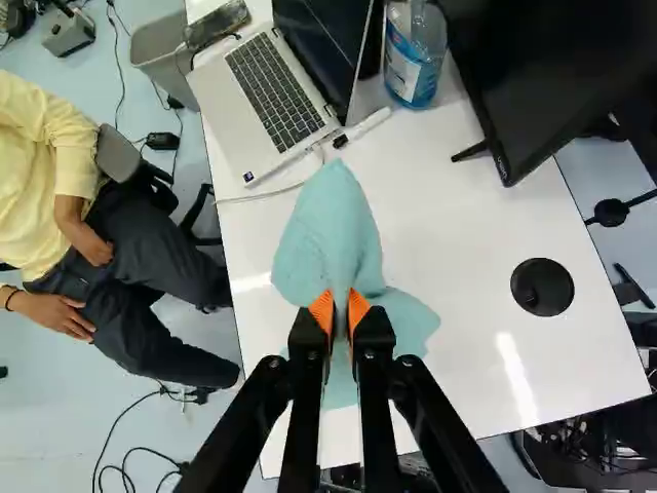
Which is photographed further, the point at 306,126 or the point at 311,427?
the point at 306,126

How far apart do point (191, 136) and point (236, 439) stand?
1797 mm

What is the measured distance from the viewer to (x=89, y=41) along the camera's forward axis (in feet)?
5.472

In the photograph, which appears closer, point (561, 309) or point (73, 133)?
point (561, 309)

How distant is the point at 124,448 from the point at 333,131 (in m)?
1.825

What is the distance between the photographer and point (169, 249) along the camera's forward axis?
2.226 ft

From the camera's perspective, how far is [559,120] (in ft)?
0.793

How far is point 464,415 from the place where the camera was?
1.167 ft

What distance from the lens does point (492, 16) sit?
29.2cm

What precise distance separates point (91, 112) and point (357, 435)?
96.58 inches

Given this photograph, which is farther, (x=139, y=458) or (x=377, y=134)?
(x=139, y=458)

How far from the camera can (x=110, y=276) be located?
0.704 m

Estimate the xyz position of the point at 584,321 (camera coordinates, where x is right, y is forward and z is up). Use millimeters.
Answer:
(364, 352, -97)

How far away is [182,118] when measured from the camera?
1.496m

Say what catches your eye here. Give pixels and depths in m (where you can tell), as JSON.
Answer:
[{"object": "bottle", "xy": [414, 62], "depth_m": 0.355}, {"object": "black monitor", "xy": [543, 72], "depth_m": 0.245}, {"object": "open laptop", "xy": [263, 104], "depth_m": 0.478}, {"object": "green towel", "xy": [335, 220]}]

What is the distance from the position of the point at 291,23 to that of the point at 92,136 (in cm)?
58.0

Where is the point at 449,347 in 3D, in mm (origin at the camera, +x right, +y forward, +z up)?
(171, 373, -140)

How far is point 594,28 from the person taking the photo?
18.2 cm
